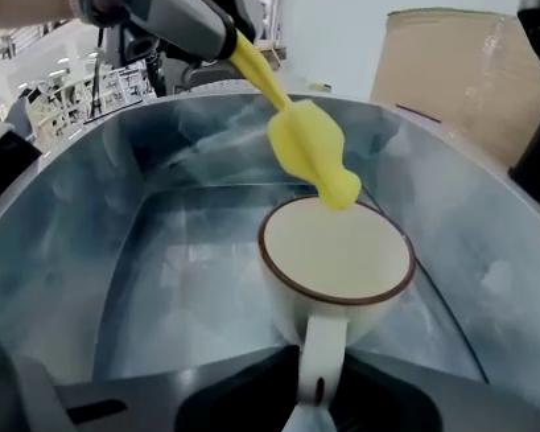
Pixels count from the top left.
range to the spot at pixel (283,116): 92 mm
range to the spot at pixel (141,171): 265 mm
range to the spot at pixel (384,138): 247 mm
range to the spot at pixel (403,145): 212 mm
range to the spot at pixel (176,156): 265 mm
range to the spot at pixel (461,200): 133 mm
